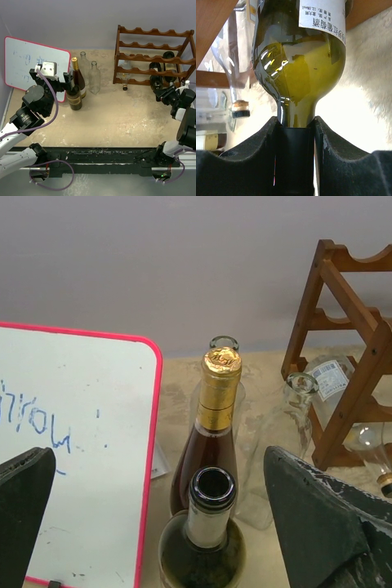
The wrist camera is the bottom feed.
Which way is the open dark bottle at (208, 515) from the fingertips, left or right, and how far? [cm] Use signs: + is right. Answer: 3
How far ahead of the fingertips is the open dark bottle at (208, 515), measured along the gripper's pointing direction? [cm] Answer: 1
